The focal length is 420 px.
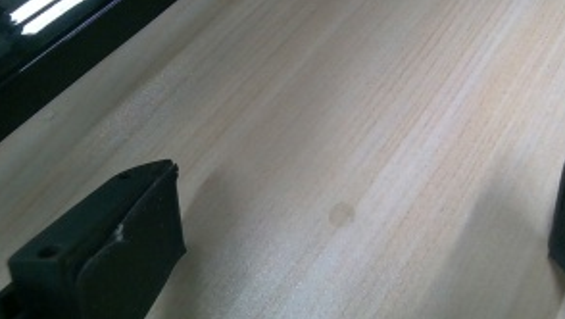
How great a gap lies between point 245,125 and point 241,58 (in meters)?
0.024

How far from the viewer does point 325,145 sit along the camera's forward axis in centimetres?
11.1

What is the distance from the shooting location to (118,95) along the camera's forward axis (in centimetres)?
12.4

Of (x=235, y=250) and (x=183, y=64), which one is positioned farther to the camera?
(x=183, y=64)

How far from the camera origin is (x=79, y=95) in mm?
124

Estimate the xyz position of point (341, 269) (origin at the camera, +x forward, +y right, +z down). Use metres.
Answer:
(0.096, 0.014, 0.025)

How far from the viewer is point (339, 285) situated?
94 mm

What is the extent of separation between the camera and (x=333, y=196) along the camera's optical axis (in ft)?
0.342

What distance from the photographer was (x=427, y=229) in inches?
3.86

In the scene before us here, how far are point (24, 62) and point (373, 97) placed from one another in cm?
9.4

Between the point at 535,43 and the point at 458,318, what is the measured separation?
8.7 cm

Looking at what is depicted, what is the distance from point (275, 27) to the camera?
0.131 m

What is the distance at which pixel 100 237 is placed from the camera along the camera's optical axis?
0.065 m

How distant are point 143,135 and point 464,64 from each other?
94 mm

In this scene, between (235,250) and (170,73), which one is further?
(170,73)

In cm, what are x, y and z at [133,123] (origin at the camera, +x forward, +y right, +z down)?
(11.9, -4.0, -1.0)

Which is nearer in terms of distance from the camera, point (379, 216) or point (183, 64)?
point (379, 216)

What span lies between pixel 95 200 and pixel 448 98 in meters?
0.092

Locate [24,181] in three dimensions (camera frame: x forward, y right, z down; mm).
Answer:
(113, -65, 6)

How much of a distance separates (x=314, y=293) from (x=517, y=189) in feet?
0.188

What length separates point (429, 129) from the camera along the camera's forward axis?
110 millimetres
